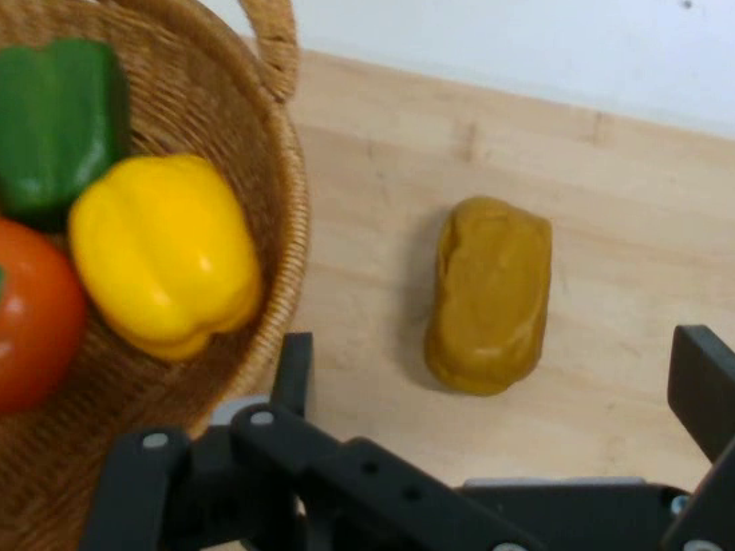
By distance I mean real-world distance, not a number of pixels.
What's the length of the vector from point <536, 503> to point <303, 258>? -> 22.3 centimetres
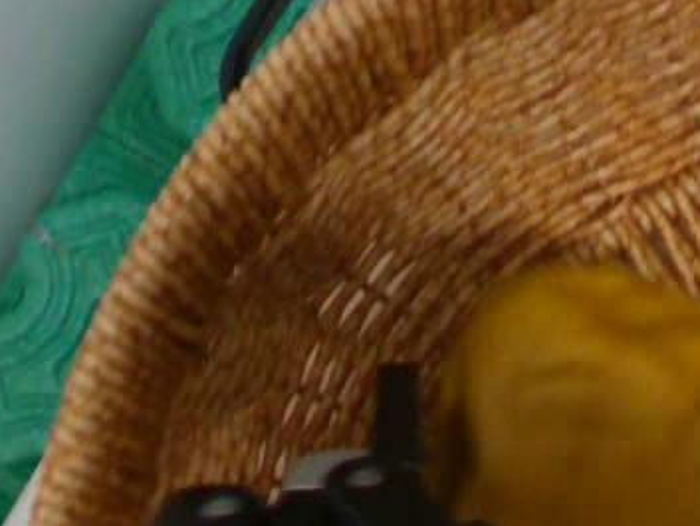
What's the length of the vector from point <4, 483> to point <197, 505>? -> 34.4 centimetres
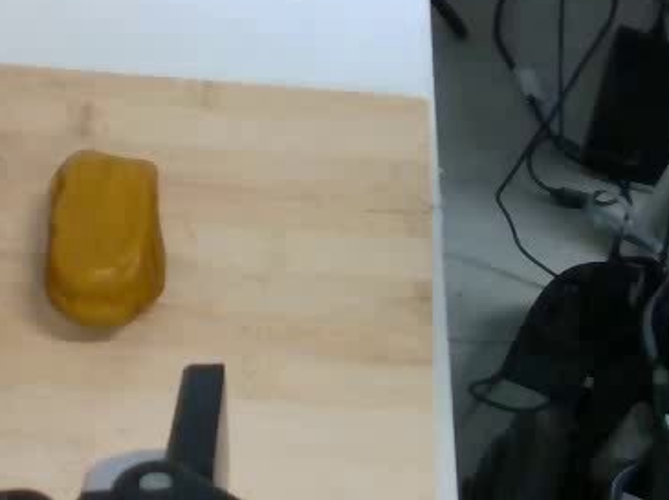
What's the length of the vector from point <394, 442> to point <303, 358>? -> 6.1 centimetres
